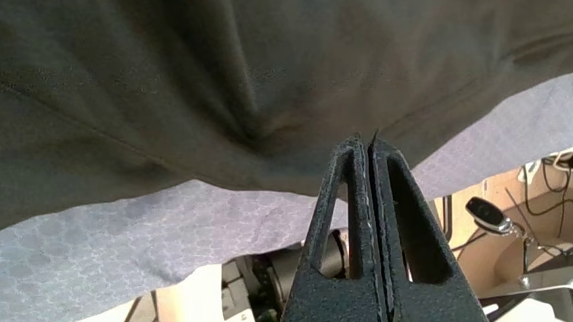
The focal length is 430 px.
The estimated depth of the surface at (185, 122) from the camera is 5.3 in.
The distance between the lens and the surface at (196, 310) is 22.0 in.
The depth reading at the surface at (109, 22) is 4.5 in.
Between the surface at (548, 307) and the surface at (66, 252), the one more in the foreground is the surface at (66, 252).
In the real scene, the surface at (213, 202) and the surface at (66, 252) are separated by 2.1 in, point to point.
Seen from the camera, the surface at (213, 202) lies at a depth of 7.0 in.
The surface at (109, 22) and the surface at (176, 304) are 19.6 in apart.
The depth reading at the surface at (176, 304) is 21.8 in.
